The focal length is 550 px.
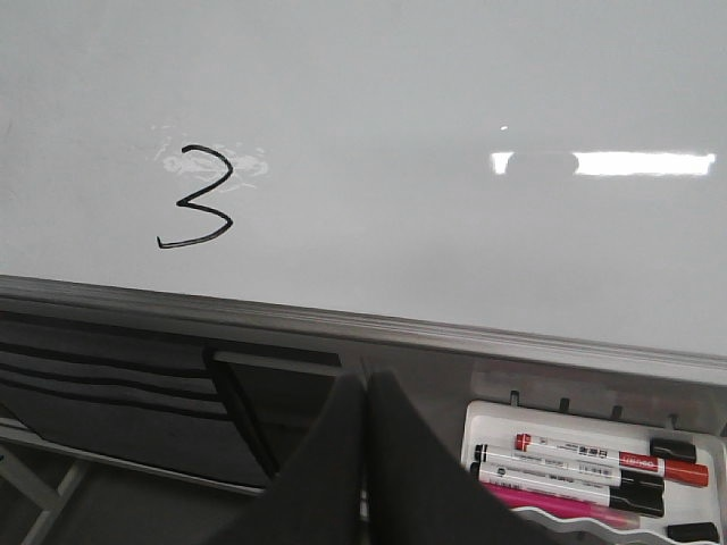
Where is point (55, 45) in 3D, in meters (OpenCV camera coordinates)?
(-0.236, -0.161, 0.422)

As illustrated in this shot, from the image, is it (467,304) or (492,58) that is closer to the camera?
(492,58)

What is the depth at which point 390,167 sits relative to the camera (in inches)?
14.49

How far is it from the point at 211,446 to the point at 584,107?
22.42 inches

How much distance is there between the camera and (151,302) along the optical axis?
17.35 inches

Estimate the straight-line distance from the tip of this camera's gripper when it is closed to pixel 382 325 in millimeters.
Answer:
271

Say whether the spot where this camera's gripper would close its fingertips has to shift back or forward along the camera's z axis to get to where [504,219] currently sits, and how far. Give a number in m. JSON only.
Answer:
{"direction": "forward", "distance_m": 0.236}

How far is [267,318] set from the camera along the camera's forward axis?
0.41 meters

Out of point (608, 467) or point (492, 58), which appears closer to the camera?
point (492, 58)

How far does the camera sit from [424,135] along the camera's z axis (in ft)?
1.17

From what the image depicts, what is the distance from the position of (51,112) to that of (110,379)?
1.011ft

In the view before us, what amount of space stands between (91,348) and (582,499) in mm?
487

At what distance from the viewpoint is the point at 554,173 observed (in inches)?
13.36

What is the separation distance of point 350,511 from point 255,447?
633 millimetres

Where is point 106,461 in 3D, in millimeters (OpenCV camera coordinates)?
(-392, 301, 840)

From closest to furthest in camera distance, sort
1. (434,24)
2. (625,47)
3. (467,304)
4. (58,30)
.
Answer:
(625,47)
(434,24)
(467,304)
(58,30)

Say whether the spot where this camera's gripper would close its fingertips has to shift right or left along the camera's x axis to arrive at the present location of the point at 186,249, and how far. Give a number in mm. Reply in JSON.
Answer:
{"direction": "left", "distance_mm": 139}

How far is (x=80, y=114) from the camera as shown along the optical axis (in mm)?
429

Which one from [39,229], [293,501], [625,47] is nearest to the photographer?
[293,501]

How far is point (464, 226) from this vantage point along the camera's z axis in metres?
0.36

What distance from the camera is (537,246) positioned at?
35.0 cm

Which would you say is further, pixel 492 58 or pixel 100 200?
pixel 100 200

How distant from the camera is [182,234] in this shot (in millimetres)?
424

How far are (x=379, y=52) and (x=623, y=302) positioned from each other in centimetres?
21.7

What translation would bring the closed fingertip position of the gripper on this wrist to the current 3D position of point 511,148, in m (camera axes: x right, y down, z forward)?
(0.088, -0.101, 0.227)

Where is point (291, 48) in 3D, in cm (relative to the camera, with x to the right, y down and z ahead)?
(-5.1, -14.1, 37.1)
